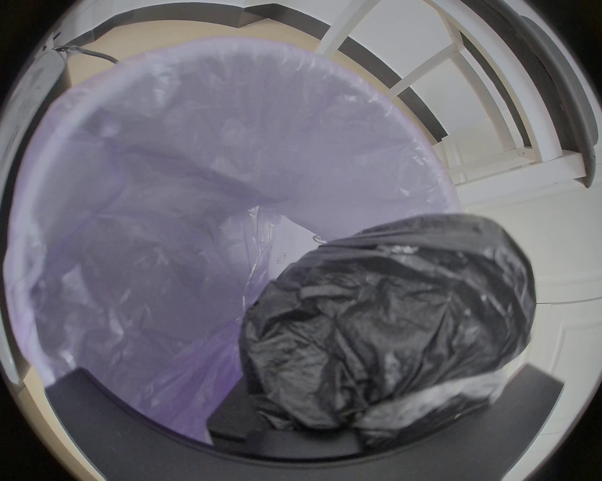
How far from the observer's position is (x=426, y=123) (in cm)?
69.8

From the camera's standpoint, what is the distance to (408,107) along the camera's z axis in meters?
0.659
